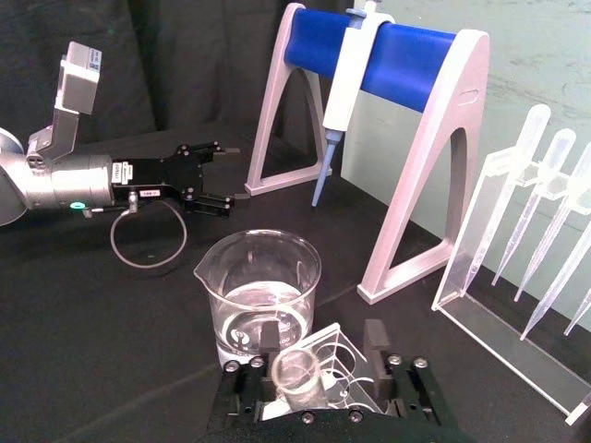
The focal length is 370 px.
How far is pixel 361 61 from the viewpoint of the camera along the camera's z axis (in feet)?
1.213

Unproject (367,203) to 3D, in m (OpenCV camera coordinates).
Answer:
(0.119, -0.030, 0.594)

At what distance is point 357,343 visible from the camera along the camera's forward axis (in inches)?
14.71

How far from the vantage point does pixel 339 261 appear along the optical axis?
1.562 ft

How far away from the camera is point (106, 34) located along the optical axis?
0.662 m

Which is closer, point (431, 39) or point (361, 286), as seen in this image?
point (431, 39)

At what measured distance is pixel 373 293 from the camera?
41.0 centimetres

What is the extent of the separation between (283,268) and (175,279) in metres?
0.166

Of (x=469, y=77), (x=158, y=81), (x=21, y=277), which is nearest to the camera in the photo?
(x=469, y=77)

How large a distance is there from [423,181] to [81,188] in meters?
0.344

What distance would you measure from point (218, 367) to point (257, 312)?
12.5 centimetres

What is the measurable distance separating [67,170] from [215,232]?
0.658 feet

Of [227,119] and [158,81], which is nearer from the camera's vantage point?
[158,81]

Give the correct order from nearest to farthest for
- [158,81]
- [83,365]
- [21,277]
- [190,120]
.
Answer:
[83,365], [21,277], [158,81], [190,120]

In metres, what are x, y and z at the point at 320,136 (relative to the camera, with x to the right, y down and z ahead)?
(0.044, -0.146, 0.618)

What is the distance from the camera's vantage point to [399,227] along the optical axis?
36.7 cm

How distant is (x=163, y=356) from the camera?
0.349 metres

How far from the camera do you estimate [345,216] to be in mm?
562

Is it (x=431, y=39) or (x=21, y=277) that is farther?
(x=21, y=277)

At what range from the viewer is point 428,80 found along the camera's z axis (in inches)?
13.06

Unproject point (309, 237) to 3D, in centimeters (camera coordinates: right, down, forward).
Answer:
(2.1, 2.2, 51.5)

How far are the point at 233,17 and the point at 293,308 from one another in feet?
2.360

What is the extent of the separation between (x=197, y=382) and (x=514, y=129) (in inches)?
26.55
